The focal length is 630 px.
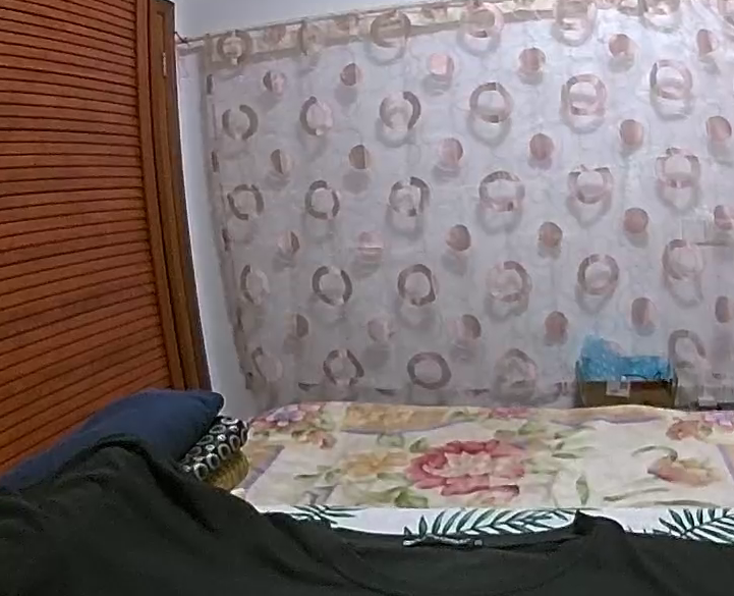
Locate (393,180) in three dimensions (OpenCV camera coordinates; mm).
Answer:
(83, -404, 2167)

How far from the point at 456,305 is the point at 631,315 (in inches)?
23.10

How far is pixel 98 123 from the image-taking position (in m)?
1.220

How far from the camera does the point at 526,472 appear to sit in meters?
1.171

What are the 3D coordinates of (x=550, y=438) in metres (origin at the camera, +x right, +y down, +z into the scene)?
(0.395, 0.297, 1.314)

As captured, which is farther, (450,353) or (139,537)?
(450,353)

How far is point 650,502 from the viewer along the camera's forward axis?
97.4 centimetres

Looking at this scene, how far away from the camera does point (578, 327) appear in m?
2.033

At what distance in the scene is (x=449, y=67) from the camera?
206.3cm

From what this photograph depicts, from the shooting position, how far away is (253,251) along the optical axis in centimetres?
234.7

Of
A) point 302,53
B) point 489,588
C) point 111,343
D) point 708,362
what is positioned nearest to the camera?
point 489,588

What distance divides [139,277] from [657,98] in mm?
1619

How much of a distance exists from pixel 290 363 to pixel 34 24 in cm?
160.2

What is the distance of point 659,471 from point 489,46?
1509 millimetres

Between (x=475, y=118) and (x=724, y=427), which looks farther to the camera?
(x=475, y=118)

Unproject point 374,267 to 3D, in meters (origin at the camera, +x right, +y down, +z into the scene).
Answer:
(0.023, -0.107, 2.222)

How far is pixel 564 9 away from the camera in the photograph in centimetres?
192.2

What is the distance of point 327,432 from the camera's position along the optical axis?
1.487 meters

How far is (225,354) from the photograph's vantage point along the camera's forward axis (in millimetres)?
2449

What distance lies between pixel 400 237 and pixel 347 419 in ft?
2.670

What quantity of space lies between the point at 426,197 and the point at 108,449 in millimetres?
1790

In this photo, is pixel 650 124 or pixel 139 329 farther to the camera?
pixel 650 124

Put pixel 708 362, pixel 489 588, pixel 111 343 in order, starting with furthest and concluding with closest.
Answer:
pixel 708 362
pixel 111 343
pixel 489 588
